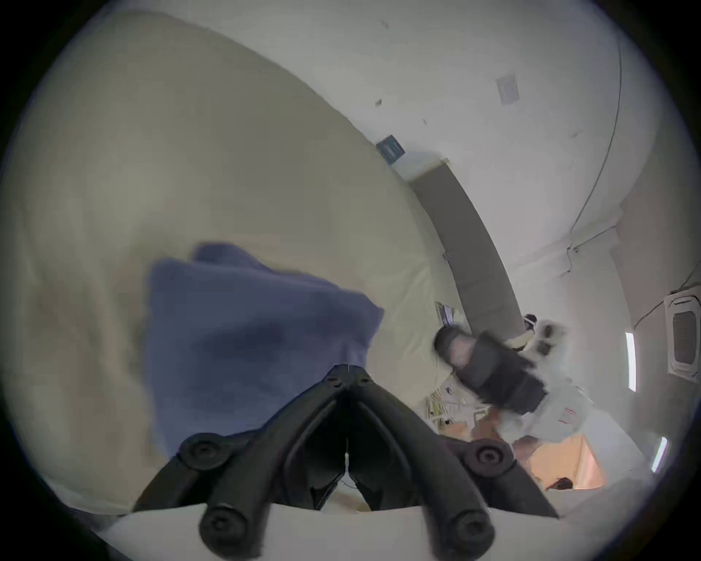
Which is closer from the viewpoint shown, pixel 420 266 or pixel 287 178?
pixel 287 178

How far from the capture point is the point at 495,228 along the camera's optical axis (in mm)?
2181

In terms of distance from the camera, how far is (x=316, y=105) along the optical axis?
55.4cm

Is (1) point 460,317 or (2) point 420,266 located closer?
(2) point 420,266

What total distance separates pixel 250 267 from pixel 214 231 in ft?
0.160

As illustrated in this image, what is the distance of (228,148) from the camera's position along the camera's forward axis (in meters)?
0.196

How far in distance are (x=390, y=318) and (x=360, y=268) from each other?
0.364 ft

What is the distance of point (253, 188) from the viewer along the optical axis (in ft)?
0.703

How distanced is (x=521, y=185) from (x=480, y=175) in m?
0.643

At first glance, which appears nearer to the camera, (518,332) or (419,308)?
(419,308)

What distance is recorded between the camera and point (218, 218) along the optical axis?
0.545ft

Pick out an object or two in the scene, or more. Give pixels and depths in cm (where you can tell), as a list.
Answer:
- dark headboard (470, 247): 96.7 cm
- shirt (246, 333)

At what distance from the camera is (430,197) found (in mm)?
1154

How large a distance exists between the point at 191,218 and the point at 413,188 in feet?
4.409

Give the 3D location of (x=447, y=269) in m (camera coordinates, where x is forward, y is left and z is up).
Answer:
(0.946, -0.472, 0.058)

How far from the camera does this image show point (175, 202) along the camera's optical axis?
0.431 feet

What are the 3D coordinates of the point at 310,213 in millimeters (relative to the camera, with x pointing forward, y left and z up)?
(290, 59, 100)

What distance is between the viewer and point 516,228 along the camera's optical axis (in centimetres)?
227.1
